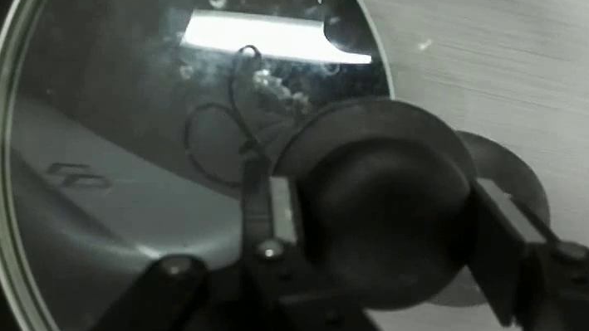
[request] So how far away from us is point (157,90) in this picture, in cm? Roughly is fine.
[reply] ~20 centimetres
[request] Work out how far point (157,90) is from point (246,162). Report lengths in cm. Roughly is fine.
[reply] ~4 centimetres
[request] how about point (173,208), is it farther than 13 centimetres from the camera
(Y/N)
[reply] Y
